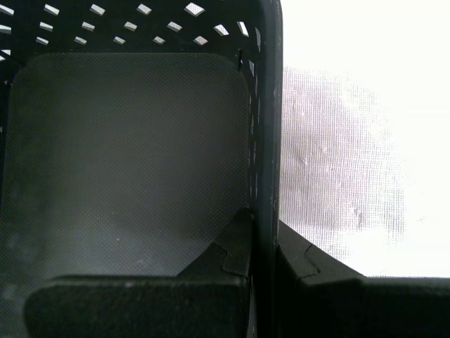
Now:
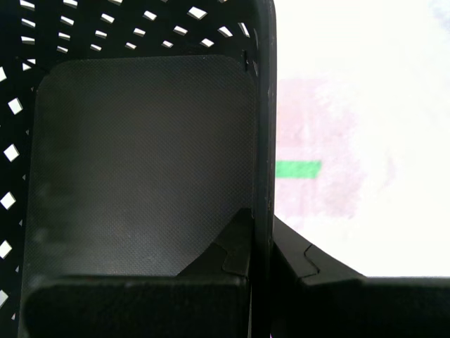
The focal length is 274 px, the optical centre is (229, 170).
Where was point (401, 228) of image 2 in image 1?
out of view
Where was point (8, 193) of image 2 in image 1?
out of view
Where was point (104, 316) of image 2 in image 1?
on the gripper
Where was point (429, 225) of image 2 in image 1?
out of view
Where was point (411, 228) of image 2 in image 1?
out of view
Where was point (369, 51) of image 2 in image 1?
out of view
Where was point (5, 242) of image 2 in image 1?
out of view
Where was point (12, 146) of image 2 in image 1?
out of view
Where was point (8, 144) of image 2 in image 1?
out of view
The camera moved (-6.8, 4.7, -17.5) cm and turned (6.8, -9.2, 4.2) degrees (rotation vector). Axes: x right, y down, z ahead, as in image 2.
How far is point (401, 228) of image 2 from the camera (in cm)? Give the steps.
In image 1: out of view, so can't triangulate
Depth by eye ≈ 27.3 cm
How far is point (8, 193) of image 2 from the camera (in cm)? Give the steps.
In image 1: out of view, so can't triangulate
Depth by eye ≈ 17.8 cm
